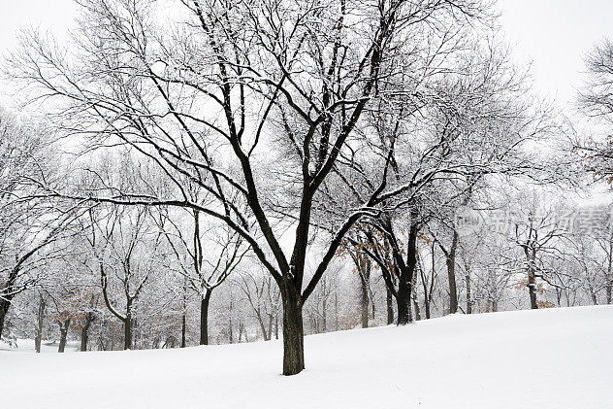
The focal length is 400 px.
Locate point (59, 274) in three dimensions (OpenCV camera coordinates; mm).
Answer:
(-13095, 3695, 20542)

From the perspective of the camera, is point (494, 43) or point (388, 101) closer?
point (388, 101)

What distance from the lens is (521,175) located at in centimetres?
1037

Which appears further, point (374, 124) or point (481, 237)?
point (481, 237)

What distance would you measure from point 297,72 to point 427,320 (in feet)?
48.1

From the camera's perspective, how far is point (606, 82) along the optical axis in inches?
622

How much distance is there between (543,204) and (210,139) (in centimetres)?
2893

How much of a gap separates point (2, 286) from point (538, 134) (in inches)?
1194

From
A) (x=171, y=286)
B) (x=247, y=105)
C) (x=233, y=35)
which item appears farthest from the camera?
(x=171, y=286)

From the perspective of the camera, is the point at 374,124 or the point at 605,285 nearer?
the point at 374,124

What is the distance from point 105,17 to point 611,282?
40375 mm

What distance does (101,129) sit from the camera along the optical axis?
369 inches

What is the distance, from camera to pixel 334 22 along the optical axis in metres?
8.88

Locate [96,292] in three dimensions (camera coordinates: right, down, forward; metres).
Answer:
(-15.78, 6.62, 29.21)

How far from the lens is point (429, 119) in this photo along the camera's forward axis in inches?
419

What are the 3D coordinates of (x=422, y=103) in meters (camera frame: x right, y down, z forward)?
(2.70, -2.36, 9.79)

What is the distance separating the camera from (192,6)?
9900 millimetres

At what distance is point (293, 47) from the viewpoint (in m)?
9.51

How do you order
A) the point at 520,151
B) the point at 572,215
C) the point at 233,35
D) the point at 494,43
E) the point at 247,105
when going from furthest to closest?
the point at 572,215 > the point at 494,43 > the point at 520,151 > the point at 247,105 > the point at 233,35

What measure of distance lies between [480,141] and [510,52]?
5359 mm

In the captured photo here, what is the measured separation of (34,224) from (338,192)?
12.0 meters

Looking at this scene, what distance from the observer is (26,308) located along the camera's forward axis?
1309 inches

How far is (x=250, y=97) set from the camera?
10386 mm
